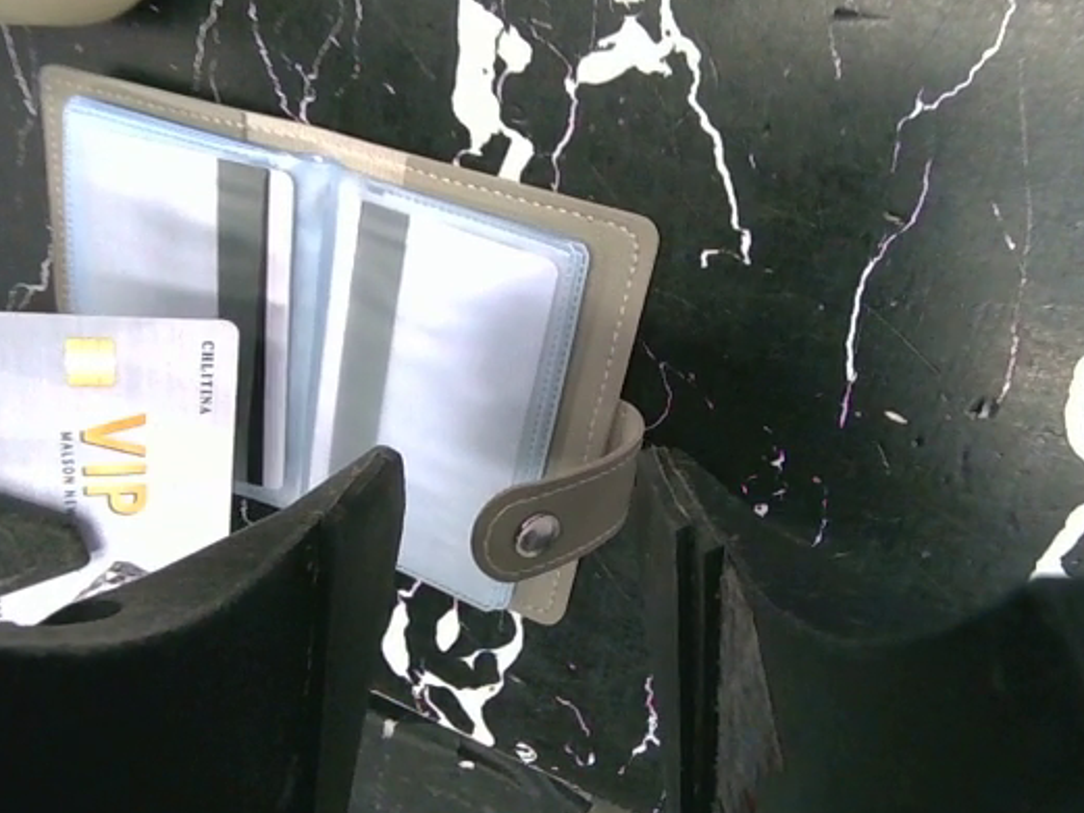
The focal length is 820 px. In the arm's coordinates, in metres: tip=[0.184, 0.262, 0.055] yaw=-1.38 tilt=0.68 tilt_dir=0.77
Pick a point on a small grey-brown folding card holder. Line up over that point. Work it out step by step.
Small grey-brown folding card holder: pixel (433, 310)
Going straight down, the gripper lands at: (581, 404)
Offset right in the image ≈ -0.034 m
Offset up in the image ≈ 0.019 m
Image right, in the arm's axes = (cos(yaw), sin(yaw)) = (cos(-1.38), sin(-1.38)) = (0.190, -0.982)
Image up, in the arm's axes = (-sin(yaw), cos(yaw)) = (0.982, 0.190)
Move = offset right × image right + offset up × image up = -0.034 × (0.190, -0.982) + 0.019 × (0.982, 0.190) = (0.012, 0.037) m
Target = tip + move = (0.184, 0.262) + (0.012, 0.037) = (0.196, 0.299) m
Distance to move = √(0.012² + 0.037²) = 0.039 m
Already lined up (within 0.02 m)? 0.039 ≥ 0.02, so no
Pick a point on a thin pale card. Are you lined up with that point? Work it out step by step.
Thin pale card: pixel (96, 418)
Going straight down, the gripper lands at: (581, 404)
Offset right in the image ≈ -0.089 m
Offset up in the image ≈ 0.000 m
Image right, in the arm's axes = (cos(yaw), sin(yaw)) = (cos(-1.38), sin(-1.38)) = (0.190, -0.982)
Image up, in the arm's axes = (-sin(yaw), cos(yaw)) = (0.982, 0.190)
Move = offset right × image right + offset up × image up = -0.089 × (0.190, -0.982) + 0.000 × (0.982, 0.190) = (-0.017, 0.087) m
Target = tip + move = (0.184, 0.262) + (-0.017, 0.087) = (0.167, 0.349) m
Distance to move = √((-0.017)² + 0.087²) = 0.089 m
Lined up (within 0.02 m)? 0.089 ≥ 0.02, so no
